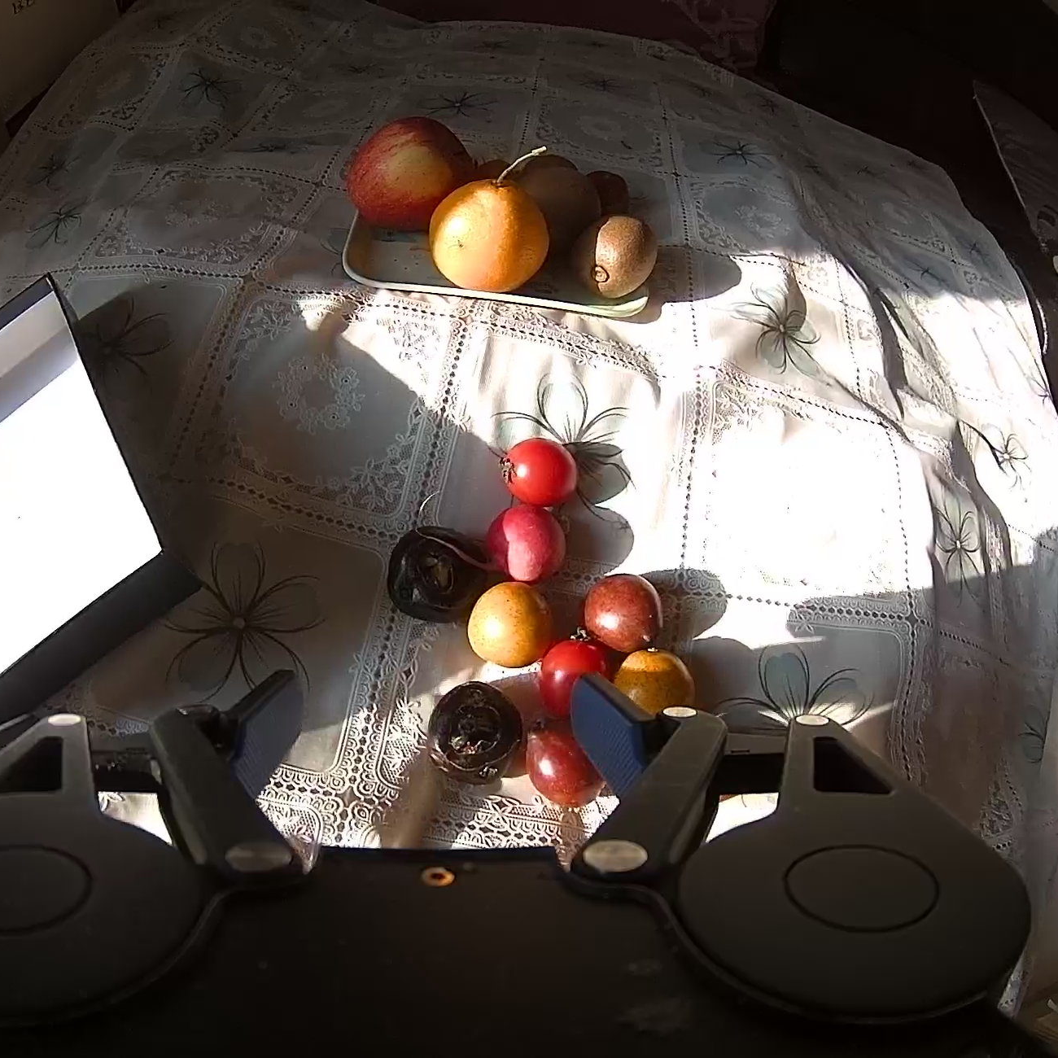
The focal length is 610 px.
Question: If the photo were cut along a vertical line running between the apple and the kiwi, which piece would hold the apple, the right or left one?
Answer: Left

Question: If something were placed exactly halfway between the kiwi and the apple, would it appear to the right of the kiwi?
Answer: No

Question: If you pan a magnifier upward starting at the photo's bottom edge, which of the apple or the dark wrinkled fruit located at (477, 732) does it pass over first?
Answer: The dark wrinkled fruit

